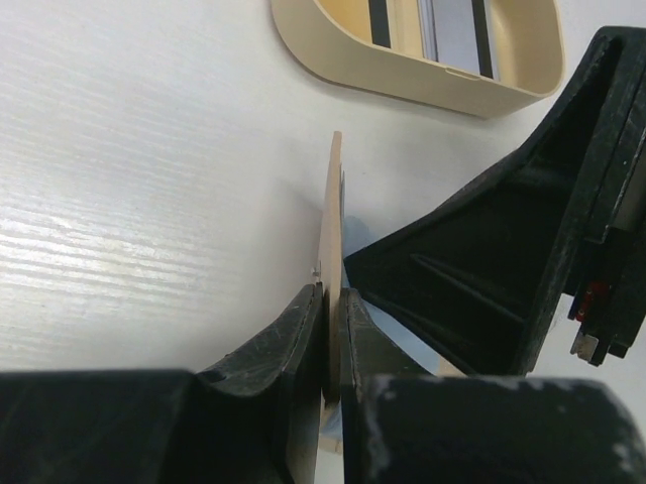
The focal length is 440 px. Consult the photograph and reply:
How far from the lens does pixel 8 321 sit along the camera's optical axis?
0.16 metres

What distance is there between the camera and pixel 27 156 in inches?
6.77

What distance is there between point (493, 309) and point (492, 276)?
1.0 cm

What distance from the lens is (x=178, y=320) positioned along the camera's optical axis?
18.6 centimetres

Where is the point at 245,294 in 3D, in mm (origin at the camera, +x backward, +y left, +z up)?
(-200, 35, -24)

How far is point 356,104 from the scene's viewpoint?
246 millimetres

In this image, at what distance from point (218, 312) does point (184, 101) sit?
9.6 centimetres

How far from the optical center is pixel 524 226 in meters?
0.13

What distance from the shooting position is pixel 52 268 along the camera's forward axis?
0.17 metres

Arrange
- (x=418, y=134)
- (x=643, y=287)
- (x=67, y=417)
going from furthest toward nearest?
(x=418, y=134) > (x=643, y=287) > (x=67, y=417)

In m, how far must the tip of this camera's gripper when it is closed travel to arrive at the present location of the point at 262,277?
0.06

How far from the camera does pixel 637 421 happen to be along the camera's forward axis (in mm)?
319

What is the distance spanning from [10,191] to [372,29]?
0.19 metres

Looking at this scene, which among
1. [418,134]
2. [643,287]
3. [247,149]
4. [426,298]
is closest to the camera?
[643,287]

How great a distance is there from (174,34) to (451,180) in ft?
0.56

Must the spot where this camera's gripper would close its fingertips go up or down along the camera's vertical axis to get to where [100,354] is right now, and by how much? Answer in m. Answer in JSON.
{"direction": "down", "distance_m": 0.025}

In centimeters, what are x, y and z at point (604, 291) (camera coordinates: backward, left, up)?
(-13.6, -9.2, -1.6)

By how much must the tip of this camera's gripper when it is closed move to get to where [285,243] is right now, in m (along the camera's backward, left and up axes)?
(-0.064, 0.022, 0.017)

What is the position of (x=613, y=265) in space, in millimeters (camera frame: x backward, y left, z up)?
(-133, -92, -8)

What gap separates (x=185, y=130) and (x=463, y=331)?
0.15 m

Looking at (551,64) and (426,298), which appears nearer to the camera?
(426,298)

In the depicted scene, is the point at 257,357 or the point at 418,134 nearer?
the point at 257,357

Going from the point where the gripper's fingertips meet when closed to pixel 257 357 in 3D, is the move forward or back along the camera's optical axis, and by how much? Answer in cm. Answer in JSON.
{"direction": "back", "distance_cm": 6.3}

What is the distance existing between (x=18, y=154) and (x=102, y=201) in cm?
3.2

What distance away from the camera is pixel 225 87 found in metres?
0.21

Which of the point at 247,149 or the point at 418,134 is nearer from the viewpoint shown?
the point at 247,149

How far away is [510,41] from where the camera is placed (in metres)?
0.30
